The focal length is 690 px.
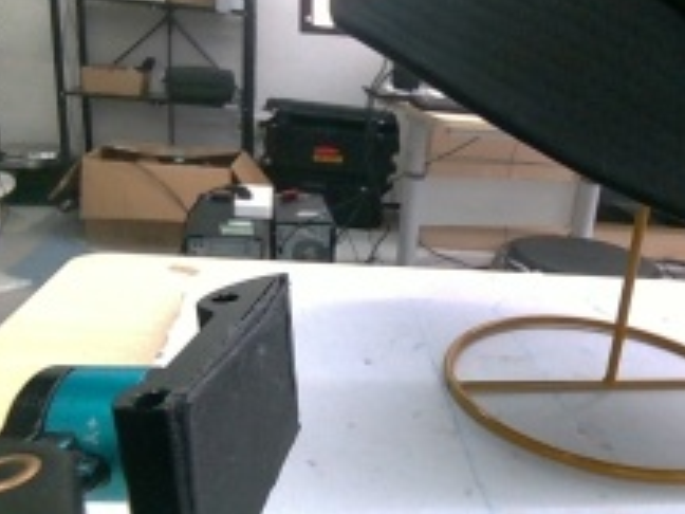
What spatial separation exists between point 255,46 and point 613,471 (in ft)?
9.528

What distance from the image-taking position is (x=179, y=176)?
97.73 inches

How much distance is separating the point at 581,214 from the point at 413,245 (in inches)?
19.92

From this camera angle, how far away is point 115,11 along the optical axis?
3125 mm

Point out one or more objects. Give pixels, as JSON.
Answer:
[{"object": "thin wire stand", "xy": [600, 385]}]

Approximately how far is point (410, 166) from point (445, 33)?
1737 mm

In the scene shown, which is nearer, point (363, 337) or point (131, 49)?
point (363, 337)

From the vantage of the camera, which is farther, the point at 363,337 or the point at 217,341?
the point at 363,337

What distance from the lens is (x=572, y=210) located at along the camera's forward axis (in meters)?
1.992

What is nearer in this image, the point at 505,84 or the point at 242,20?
the point at 505,84

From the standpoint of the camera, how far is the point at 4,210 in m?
2.911

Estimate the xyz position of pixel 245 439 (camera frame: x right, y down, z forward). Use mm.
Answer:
(-12, 23, 88)

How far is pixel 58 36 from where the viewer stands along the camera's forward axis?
9.326 ft

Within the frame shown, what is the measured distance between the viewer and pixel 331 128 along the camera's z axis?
2774mm

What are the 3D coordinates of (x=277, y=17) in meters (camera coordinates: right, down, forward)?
(-0.255, -0.992, 2.981)

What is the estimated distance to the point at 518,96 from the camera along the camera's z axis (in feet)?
0.633

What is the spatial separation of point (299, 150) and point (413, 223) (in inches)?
38.73

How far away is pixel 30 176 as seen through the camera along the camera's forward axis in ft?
9.721
